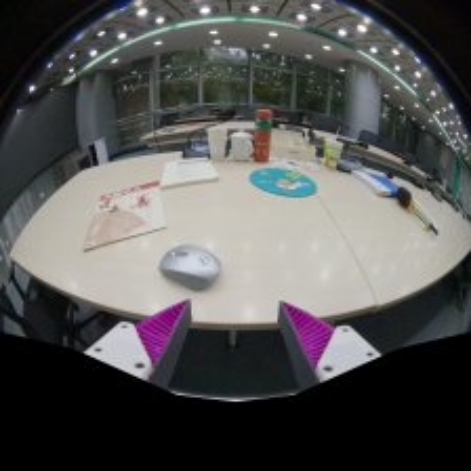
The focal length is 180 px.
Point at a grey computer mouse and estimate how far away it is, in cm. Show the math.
Location: (194, 268)
Edges: (179, 283), (200, 249)
Span in the image = sqrt((200 - 179)**2 + (283 - 249)**2) = 40 px
Actual span ~ 5.9 cm
Distance = focal length * actual span / span in the image = 180 * 5.9 / 40 = 26.6 cm
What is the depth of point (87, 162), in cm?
278.1
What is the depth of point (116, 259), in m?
0.292
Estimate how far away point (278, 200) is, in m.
0.461
